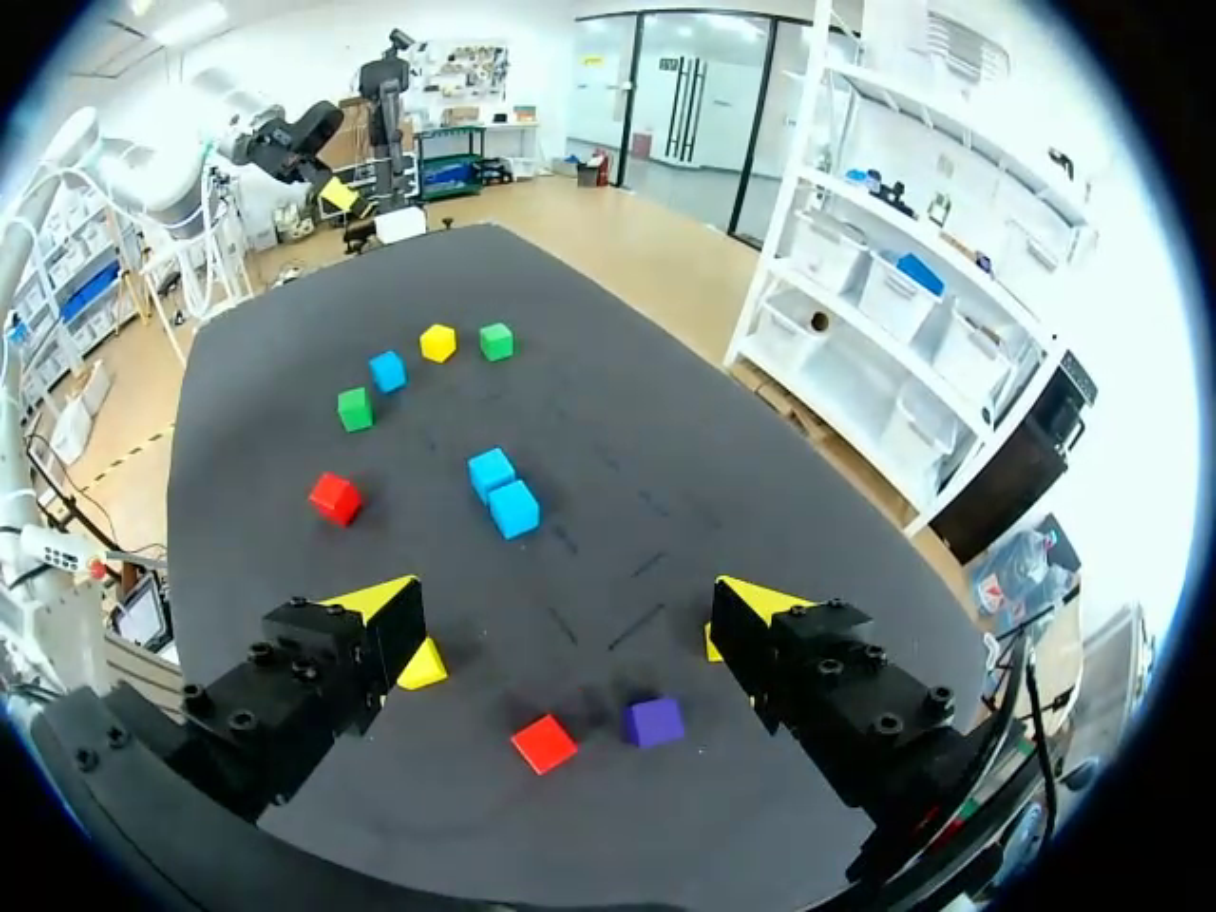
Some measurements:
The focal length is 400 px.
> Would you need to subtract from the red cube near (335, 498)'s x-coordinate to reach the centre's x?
no
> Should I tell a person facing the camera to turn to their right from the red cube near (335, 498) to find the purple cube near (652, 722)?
no
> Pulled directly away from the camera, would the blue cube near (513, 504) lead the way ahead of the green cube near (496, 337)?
no
